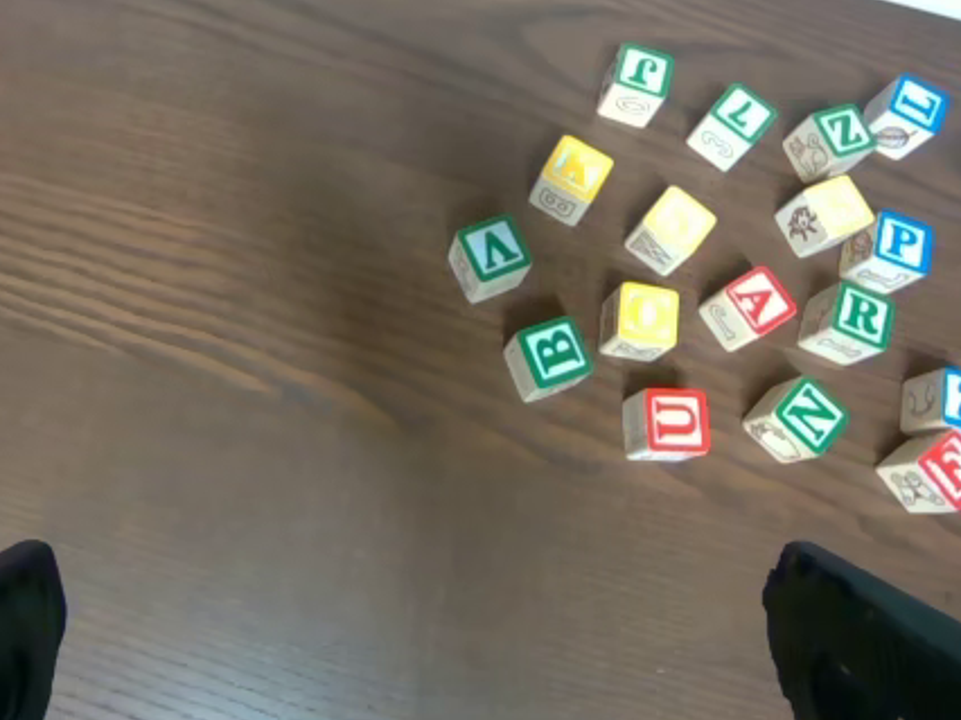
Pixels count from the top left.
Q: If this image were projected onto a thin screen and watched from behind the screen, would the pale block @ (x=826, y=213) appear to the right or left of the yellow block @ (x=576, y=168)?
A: left
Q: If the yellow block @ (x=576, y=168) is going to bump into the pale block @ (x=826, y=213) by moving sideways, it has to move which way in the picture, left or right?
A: right
